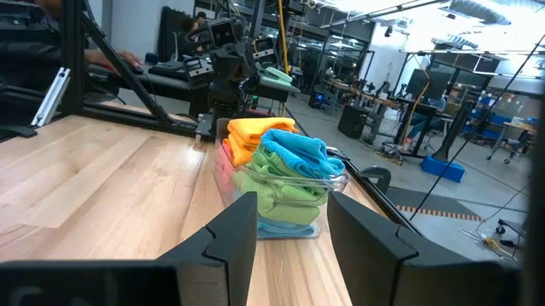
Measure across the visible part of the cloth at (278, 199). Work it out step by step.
Physical size ≈ 12.9 cm
Edges: (236, 186), (318, 213)
Size in the image = √((318 - 236)² + (213 - 186)²) = 86 px
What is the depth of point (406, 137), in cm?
461.0
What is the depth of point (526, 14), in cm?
428.1
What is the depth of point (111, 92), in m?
0.903
